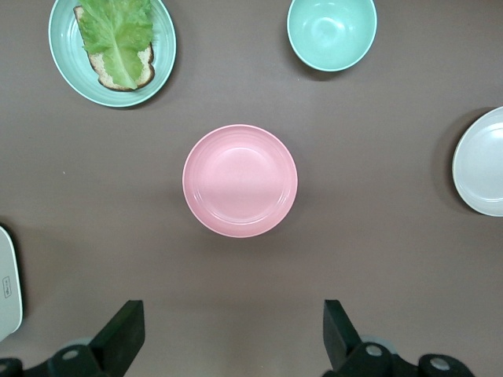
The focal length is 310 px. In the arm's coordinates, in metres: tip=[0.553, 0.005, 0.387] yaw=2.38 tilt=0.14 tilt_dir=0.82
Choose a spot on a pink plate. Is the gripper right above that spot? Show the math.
Pink plate: pixel (240, 172)
Where the gripper would land: (247, 177)
Gap right in the picture: about -0.013 m
Gap up in the picture: about 0.010 m
Picture right, in the arm's axes = (cos(yaw), sin(yaw)) = (cos(2.38), sin(2.38)) = (-0.724, 0.690)
Picture up, in the arm's axes = (-sin(yaw), cos(yaw)) = (-0.690, -0.724)
Move = gap right * picture right + gap up * picture up = -0.013 * (-0.724, 0.690) + 0.010 * (-0.690, -0.724) = (0.003, -0.016) m
Target = tip + move = (0.553, 0.005) + (0.003, -0.016) = (0.556, -0.011) m
Distance to move = sqrt(0.003^2 + (-0.016)^2) = 0.016 m
Lined up (within 0.02 m)? 0.016 < 0.02, so yes
